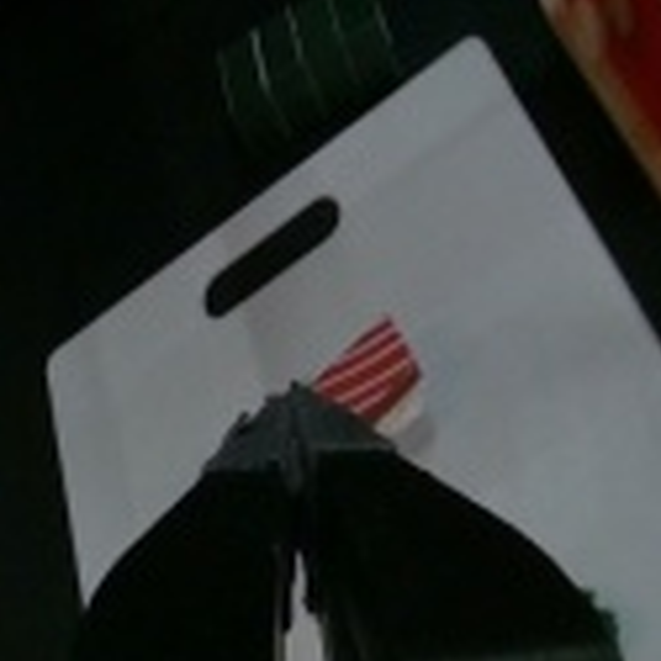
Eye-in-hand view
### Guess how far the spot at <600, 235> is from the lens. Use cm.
40.0 cm

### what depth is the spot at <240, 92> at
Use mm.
471 mm

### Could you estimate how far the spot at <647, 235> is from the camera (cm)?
39.2 cm

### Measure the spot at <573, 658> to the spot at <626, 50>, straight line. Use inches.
13.5 in

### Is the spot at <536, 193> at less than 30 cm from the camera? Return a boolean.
false

